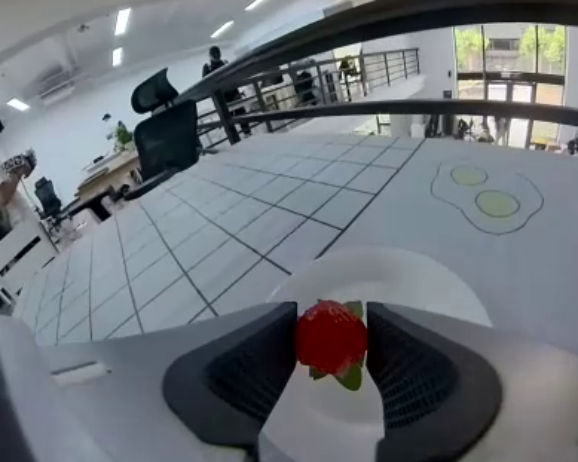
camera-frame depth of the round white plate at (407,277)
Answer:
15 cm
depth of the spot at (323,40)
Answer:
41 cm
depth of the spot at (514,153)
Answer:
20 cm
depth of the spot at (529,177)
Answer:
16 cm
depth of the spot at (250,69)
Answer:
64 cm
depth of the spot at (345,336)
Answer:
10 cm
